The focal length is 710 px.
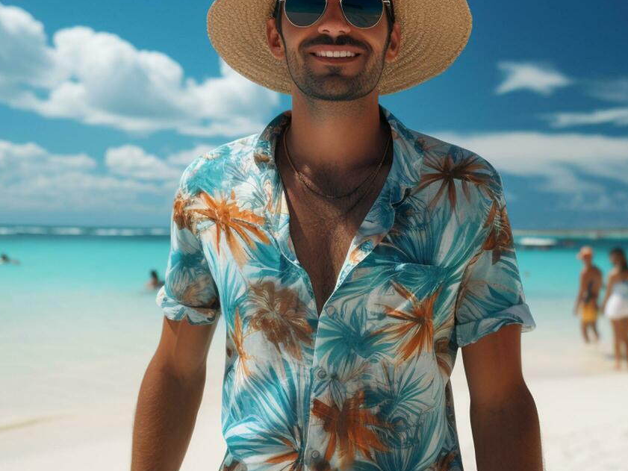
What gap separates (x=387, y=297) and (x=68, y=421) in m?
7.48

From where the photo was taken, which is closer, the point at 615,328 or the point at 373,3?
the point at 373,3

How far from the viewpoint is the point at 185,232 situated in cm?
167

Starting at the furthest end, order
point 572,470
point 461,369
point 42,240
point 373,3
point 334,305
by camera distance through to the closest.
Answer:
point 42,240
point 461,369
point 572,470
point 373,3
point 334,305

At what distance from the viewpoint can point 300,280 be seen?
1.49 m

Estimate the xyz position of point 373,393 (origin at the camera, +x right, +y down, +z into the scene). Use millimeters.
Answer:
(120, 316, 1445)

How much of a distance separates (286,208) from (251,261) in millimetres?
146

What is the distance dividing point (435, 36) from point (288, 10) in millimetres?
551

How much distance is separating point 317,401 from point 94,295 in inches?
815

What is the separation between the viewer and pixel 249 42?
2205mm

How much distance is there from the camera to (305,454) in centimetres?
143

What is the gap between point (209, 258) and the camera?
1628mm

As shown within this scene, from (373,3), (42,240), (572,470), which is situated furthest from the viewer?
(42,240)

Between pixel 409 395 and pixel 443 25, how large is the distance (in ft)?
3.71

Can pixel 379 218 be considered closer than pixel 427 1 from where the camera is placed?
Yes

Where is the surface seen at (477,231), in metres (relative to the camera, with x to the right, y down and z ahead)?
(0.34, -0.01, 1.49)

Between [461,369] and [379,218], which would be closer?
[379,218]

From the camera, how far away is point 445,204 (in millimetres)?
1514

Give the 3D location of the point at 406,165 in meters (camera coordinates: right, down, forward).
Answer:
(0.20, -0.16, 1.57)

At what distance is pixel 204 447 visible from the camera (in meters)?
6.84

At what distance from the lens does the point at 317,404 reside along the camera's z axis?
1.43m

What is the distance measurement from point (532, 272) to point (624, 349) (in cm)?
2334

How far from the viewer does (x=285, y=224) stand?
5.09 feet
